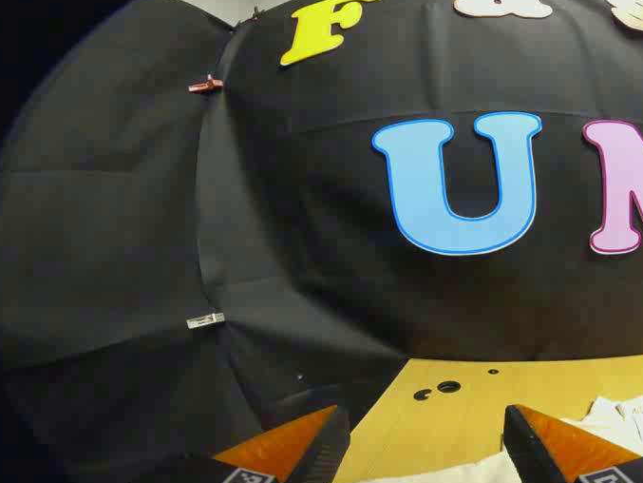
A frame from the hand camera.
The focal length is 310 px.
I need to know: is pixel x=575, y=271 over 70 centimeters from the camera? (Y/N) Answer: N
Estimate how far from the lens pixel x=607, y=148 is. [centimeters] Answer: I'd estimate 36.4 centimeters.
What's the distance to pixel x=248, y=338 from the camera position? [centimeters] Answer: The camera is 75.8 centimeters from pixel x=248, y=338.
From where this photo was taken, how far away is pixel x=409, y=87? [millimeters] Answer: Estimated at 558 millimeters.
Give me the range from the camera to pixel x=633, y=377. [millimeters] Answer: About 324 millimeters from the camera.
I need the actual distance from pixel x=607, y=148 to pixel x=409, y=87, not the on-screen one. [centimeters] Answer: About 43.0 centimeters.
